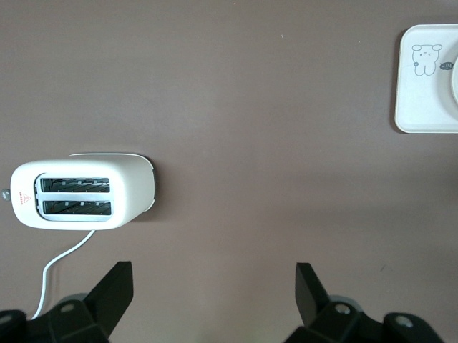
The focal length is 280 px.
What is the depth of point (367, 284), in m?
0.649
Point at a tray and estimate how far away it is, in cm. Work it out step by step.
Position in the image: (421, 100)
Endpoints: (426, 24), (426, 133)
Size in pixels = 133 - 24 = 109 px
True size ~ 22.3 cm
Distance = focal length * true size / size in pixels = 280 * 22.3 / 109 = 57.3 cm
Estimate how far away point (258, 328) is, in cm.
67.7
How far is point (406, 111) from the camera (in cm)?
59.2
